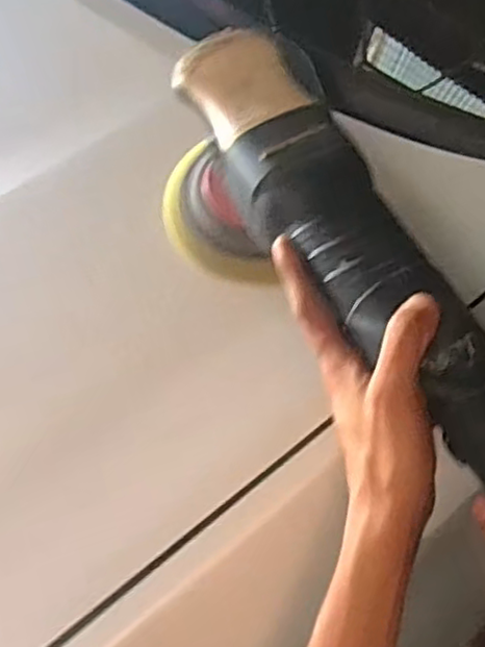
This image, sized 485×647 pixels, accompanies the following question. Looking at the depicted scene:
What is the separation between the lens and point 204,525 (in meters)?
0.47

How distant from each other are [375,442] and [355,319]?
0.07 meters

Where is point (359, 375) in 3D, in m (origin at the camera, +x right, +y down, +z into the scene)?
(0.066, 0.029, 0.383)

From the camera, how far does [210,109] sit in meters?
0.46

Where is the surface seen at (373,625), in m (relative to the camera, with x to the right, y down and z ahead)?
(0.068, 0.156, 0.351)

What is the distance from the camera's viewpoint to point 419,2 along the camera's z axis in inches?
62.53

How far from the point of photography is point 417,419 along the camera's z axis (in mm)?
361

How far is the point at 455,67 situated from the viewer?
162.9cm

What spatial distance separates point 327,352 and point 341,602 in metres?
0.14

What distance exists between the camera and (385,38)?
57.69 inches

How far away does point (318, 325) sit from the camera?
1.334 feet

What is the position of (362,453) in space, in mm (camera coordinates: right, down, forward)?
(66, 70, 370)

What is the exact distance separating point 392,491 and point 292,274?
0.458 feet

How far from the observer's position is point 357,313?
0.39 m

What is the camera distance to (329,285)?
0.41m

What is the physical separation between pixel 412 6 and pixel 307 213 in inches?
54.94
